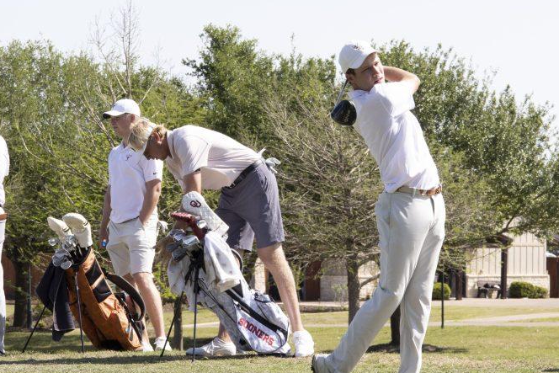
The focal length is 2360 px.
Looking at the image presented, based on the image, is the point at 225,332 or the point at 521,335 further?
the point at 521,335

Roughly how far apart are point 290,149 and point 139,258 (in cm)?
4146

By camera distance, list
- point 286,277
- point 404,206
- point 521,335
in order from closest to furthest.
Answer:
point 404,206 → point 286,277 → point 521,335

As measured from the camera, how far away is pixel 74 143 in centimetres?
6515

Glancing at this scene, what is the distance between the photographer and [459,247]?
64377 mm

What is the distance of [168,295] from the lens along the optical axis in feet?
196

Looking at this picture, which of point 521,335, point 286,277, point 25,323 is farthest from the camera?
point 25,323

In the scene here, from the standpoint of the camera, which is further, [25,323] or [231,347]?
[25,323]

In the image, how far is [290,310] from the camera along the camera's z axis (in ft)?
59.6

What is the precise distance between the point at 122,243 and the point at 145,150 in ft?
8.82

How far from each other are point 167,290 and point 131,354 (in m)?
37.8

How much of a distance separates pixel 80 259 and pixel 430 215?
7607 millimetres

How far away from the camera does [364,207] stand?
5988cm

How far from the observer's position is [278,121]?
6500cm

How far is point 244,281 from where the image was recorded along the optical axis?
18101 millimetres

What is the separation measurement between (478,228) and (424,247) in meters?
53.0

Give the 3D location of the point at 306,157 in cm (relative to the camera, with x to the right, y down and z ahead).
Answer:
(68, -76, 6059)

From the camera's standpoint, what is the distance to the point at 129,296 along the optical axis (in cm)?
2148

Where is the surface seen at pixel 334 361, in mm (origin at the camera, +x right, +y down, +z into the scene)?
(307, 974, 13155)

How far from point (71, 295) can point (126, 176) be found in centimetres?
121

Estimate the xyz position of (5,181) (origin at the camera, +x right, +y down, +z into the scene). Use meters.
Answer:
(-8.26, -0.15, 71.38)

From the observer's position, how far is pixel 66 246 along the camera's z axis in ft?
65.3

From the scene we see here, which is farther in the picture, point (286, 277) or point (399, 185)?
point (286, 277)
